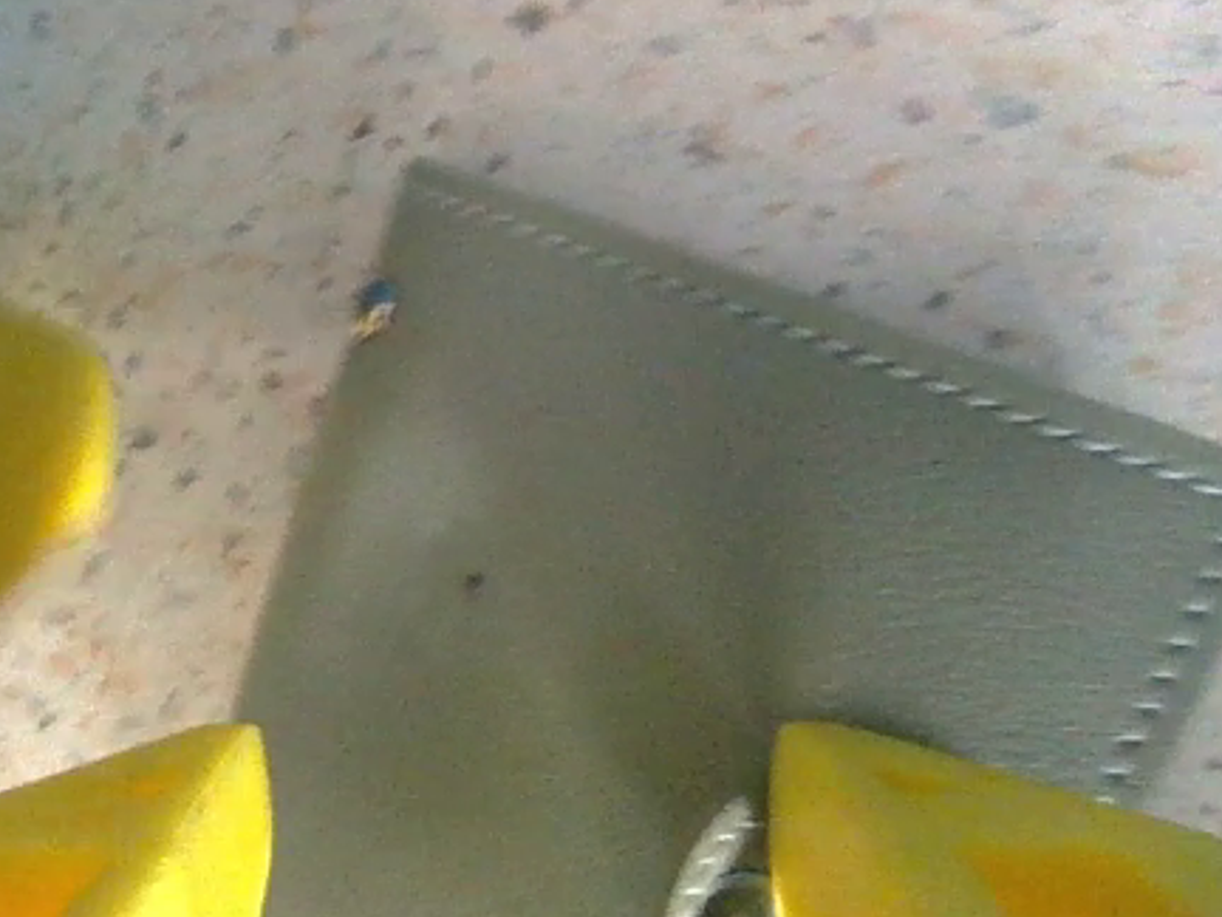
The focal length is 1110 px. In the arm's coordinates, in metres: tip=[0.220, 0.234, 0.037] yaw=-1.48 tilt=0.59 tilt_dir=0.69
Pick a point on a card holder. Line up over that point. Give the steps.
Card holder: pixel (725, 527)
Spot straight below the gripper: (559, 741)
Gap right in the picture: about 0.015 m
Gap up in the picture: about 0.020 m
Picture right, in the arm's axes = (cos(yaw), sin(yaw)) = (cos(-1.48), sin(-1.48)) = (0.091, -0.996)
Picture up, in the arm's axes = (-sin(yaw), cos(yaw)) = (0.996, 0.091)
Move = gap right * picture right + gap up * picture up = 0.015 * (0.091, -0.996) + 0.020 * (0.996, 0.091) = (0.021, -0.013) m
Target = tip + move = (0.220, 0.234) + (0.021, -0.013) = (0.241, 0.221) m
Length of the move = sqrt(0.021^2 + (-0.013)^2) = 0.025 m
Lined up before the move (within 0.02 m)? 0.025 >= 0.02, so no
